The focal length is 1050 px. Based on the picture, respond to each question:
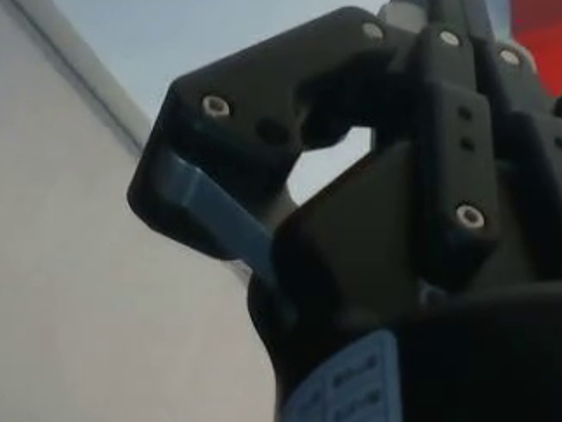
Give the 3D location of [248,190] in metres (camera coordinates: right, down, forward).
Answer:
(-0.005, -0.003, 0.160)

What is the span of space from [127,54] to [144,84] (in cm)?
1.5

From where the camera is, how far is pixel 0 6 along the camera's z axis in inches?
14.62

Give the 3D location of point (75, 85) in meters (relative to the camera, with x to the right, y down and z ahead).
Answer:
(-0.078, -0.047, 0.399)

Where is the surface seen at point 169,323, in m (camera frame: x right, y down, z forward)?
(-0.055, 0.056, 0.530)

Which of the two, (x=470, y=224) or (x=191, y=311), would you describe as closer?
(x=470, y=224)

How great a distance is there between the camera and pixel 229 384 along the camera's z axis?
1.871 feet

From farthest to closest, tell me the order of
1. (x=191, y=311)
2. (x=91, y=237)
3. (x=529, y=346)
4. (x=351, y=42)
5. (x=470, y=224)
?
(x=191, y=311) > (x=91, y=237) > (x=351, y=42) > (x=470, y=224) > (x=529, y=346)

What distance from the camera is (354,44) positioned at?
187mm

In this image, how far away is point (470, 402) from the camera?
4.42 inches

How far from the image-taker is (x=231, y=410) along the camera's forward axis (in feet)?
1.94

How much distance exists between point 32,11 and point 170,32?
0.05m

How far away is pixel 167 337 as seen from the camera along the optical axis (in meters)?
0.54

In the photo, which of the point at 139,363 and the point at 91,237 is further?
the point at 139,363

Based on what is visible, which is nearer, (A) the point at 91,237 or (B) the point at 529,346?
(B) the point at 529,346

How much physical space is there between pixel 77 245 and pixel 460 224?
1.184ft

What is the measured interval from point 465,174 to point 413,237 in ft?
0.04

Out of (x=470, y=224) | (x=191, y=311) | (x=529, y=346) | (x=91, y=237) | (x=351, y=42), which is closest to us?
(x=529, y=346)

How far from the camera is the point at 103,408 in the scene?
0.60m

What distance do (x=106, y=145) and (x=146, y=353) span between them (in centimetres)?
15.9

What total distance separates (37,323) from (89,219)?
9.4cm

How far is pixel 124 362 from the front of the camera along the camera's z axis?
0.56m

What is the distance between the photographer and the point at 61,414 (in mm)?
605
